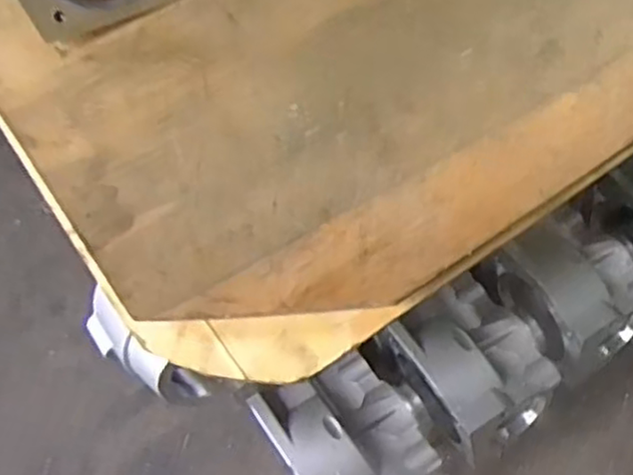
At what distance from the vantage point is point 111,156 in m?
0.670

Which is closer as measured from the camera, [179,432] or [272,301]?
[272,301]

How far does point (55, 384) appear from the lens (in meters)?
1.152

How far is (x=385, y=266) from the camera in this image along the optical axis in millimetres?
549

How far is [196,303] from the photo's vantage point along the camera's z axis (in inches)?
21.71

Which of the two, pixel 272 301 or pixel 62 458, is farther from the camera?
pixel 62 458

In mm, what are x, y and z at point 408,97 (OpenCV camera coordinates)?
(89, -124, 651)

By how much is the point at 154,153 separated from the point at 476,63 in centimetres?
30.1

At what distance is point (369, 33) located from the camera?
705mm

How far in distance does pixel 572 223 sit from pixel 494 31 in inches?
9.64

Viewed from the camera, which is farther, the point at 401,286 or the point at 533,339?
the point at 533,339

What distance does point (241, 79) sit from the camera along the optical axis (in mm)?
701

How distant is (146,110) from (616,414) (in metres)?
0.709

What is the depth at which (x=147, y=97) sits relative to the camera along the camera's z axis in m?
0.706

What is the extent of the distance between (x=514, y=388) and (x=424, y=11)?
0.384 metres

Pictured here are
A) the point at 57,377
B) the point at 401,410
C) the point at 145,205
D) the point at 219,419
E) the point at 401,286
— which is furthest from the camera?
the point at 57,377

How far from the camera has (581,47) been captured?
642mm

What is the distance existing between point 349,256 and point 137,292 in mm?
169

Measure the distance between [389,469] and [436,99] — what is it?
359mm

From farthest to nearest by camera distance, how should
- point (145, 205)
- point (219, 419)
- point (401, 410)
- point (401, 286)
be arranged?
point (219, 419)
point (401, 410)
point (145, 205)
point (401, 286)

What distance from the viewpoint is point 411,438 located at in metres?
0.690

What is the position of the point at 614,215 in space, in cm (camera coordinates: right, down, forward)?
(38.6, -3.2, 83.9)

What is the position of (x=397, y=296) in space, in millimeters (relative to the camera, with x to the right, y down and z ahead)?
(64, 47, 527)
